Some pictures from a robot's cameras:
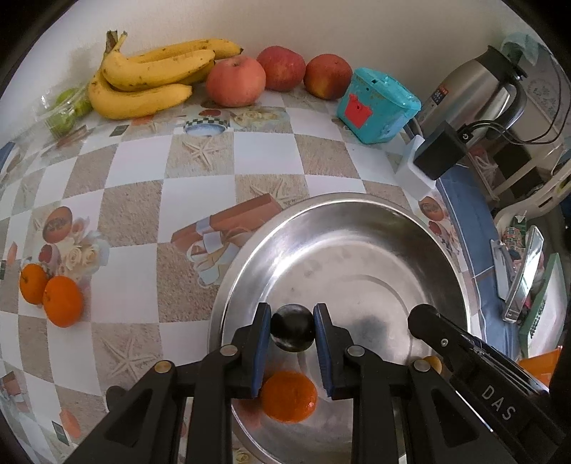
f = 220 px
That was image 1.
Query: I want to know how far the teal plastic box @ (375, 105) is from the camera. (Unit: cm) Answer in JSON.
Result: {"answer_cm": 20.3}
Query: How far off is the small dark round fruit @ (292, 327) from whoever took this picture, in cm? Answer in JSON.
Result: {"answer_cm": 11.1}
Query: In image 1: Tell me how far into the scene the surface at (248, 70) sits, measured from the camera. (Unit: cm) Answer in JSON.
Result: {"answer_cm": 18.1}
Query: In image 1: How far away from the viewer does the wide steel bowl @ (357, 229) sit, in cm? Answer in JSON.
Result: {"answer_cm": 18.7}
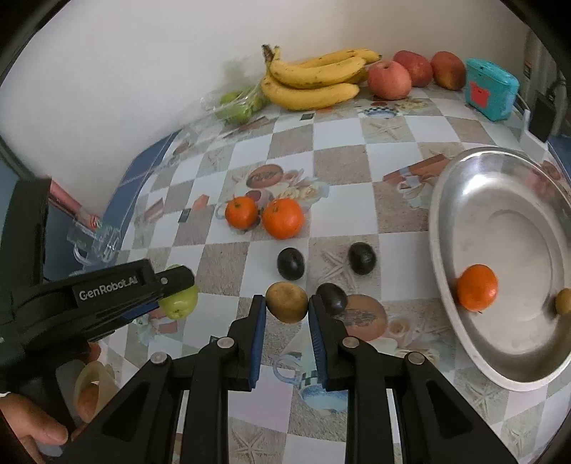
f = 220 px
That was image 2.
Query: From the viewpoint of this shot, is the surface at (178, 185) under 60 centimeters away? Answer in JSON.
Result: {"answer": true}
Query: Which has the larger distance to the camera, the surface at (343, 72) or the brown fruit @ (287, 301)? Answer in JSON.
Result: {"answer": "surface at (343, 72)"}
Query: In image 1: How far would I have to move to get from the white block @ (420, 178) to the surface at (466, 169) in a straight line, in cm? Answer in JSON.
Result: {"answer_cm": 28.3}
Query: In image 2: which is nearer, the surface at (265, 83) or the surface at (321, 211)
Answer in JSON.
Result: {"answer": "surface at (321, 211)"}
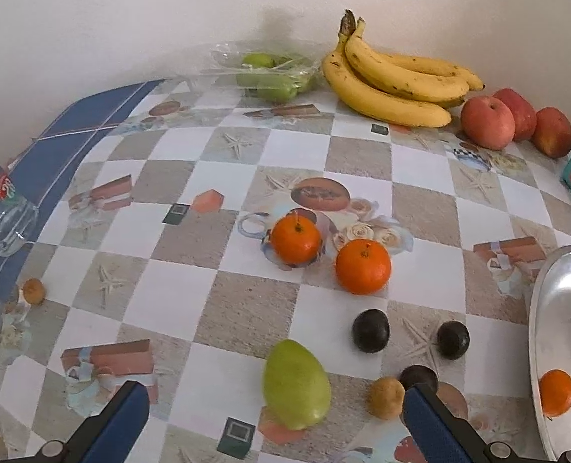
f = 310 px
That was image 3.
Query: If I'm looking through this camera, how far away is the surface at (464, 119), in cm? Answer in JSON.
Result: {"answer_cm": 33.0}
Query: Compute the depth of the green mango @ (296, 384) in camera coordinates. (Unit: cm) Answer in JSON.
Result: {"answer_cm": 15.2}
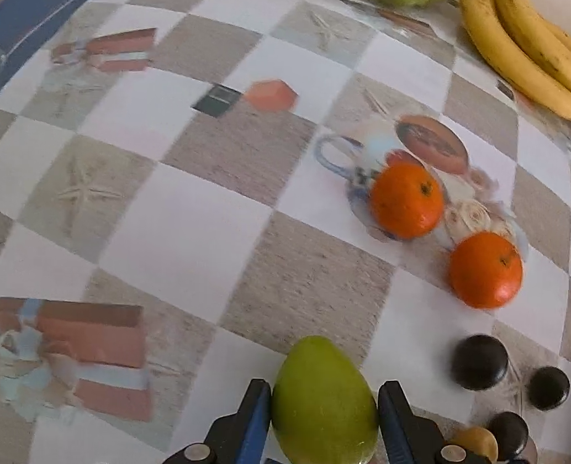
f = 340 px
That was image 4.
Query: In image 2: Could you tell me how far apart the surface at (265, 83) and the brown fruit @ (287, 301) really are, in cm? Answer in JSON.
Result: {"answer_cm": 37.7}
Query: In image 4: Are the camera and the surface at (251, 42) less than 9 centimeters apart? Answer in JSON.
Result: {"answer": false}
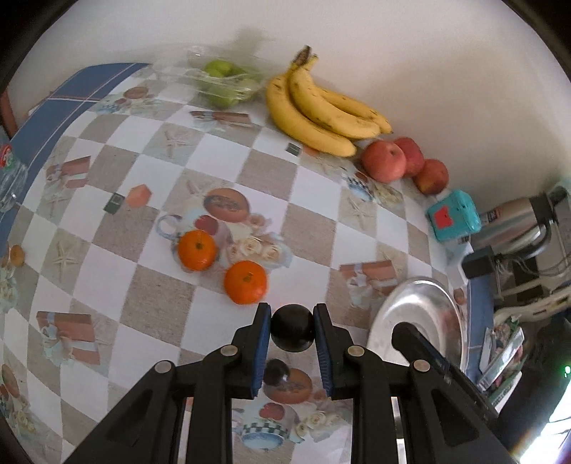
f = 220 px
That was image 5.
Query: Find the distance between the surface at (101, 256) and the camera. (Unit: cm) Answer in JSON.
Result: {"answer_cm": 16.5}
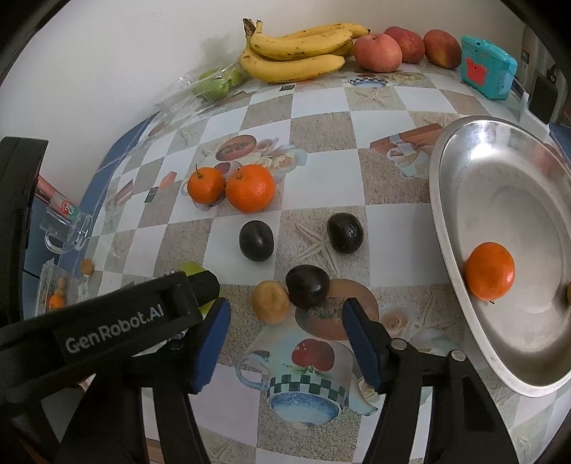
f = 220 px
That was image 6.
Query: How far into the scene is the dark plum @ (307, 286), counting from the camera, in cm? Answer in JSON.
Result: {"answer_cm": 12.8}
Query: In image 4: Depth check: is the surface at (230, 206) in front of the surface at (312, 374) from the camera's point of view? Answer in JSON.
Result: {"answer": false}
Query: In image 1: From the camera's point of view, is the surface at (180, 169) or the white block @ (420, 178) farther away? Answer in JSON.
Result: {"answer": "white block @ (420, 178)"}
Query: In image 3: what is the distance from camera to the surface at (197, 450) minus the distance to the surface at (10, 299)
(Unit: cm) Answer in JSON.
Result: {"answer_cm": -8.2}
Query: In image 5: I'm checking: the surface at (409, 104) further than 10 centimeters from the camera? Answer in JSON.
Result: {"answer": true}
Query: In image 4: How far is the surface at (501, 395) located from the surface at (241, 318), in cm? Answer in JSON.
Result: {"answer_cm": 14.8}
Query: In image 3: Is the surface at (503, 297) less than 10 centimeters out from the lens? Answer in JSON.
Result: {"answer": false}
